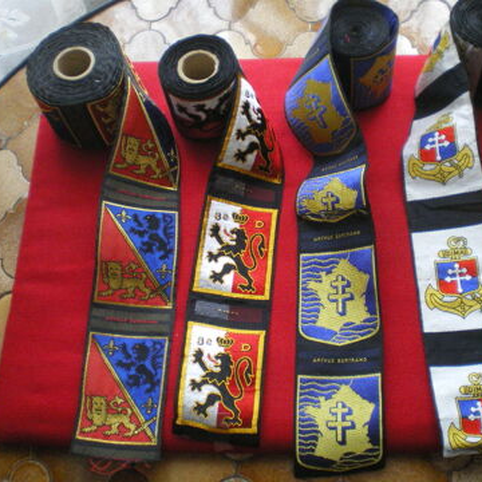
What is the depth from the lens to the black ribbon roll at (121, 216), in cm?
52.2
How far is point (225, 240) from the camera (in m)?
0.494
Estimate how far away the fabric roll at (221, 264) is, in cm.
52.5
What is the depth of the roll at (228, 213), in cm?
52.5
